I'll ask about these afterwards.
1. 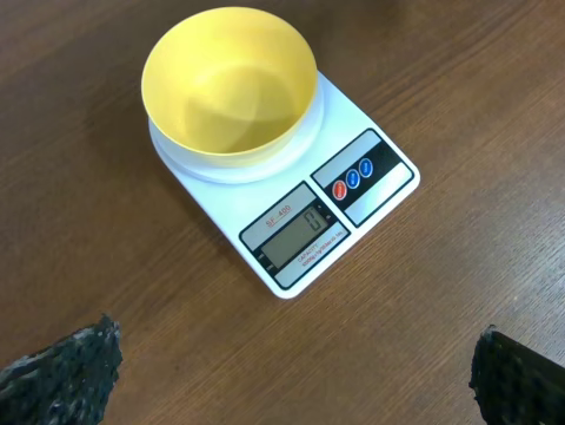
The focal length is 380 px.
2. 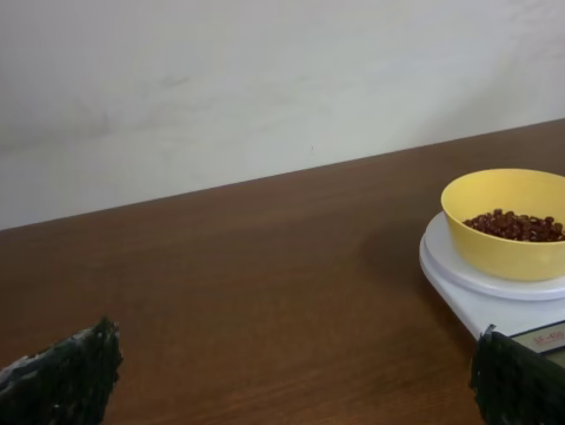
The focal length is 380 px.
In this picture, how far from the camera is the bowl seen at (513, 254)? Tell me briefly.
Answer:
About 26.4 centimeters from the camera.
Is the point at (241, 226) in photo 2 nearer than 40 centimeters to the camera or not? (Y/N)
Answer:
N.
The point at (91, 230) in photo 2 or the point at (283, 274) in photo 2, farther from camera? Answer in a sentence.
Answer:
The point at (91, 230) in photo 2, it's more distant.
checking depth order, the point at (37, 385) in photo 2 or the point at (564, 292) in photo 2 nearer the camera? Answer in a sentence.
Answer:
I'd say the point at (37, 385) in photo 2.
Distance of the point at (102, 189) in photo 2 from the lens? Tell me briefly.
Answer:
Roughly 60.0 centimeters.
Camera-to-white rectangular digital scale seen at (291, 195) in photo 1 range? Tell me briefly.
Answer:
About 29.8 centimeters from the camera.
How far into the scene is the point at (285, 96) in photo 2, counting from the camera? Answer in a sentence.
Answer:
The camera is 57.7 centimeters from the point at (285, 96) in photo 2.
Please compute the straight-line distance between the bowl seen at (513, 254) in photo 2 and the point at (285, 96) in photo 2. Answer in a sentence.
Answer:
They're about 40.7 centimeters apart.
